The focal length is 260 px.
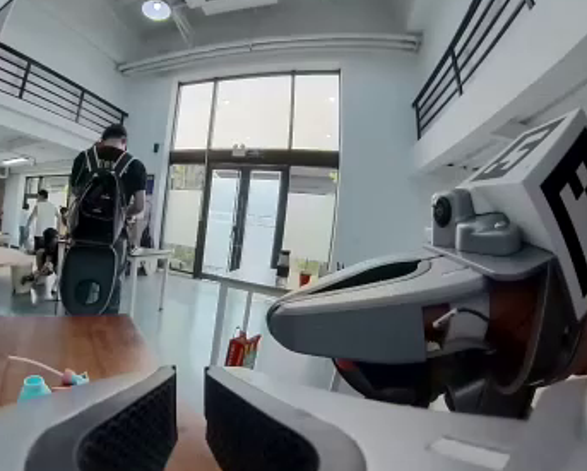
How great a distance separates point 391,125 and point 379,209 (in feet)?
4.597

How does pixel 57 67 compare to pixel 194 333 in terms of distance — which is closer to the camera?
pixel 194 333

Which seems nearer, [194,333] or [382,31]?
[194,333]

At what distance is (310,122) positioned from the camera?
4.683 meters

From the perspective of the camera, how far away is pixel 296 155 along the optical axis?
184.53 inches

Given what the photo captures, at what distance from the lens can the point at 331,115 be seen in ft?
15.330

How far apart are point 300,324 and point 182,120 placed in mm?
5610

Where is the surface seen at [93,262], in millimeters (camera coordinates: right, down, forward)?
(-1033, 148, 1076)

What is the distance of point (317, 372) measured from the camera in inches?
81.59

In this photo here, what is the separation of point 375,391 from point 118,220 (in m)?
1.450

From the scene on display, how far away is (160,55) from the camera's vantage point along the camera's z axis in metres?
4.048

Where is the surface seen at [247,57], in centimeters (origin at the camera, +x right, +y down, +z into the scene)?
(-65.2, -339.5, 439.9)

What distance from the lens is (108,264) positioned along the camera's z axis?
44.73 inches

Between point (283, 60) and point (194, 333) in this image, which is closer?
point (194, 333)

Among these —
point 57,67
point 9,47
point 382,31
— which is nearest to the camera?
point 9,47

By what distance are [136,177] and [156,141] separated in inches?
155.84

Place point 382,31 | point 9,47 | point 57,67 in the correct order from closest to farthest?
point 9,47 < point 57,67 < point 382,31

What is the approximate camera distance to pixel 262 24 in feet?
13.631

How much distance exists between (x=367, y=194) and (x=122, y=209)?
12.472 ft

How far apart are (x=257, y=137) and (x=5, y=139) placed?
182.66 inches

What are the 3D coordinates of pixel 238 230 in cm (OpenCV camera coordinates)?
(-98.4, -9.8, 470.6)

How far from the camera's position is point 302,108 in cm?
468.8

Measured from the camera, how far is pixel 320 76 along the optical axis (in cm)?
467.2
